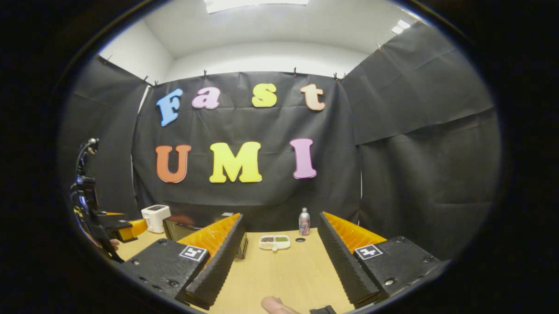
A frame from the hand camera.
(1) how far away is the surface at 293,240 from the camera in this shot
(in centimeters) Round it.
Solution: 70 cm
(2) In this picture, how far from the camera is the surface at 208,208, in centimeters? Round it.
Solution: 89 cm
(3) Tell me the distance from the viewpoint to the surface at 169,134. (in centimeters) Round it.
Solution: 90 cm
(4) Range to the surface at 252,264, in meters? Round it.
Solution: 0.46 m
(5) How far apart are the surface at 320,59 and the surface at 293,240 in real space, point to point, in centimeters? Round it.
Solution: 181 cm
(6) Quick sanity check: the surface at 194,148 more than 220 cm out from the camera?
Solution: no
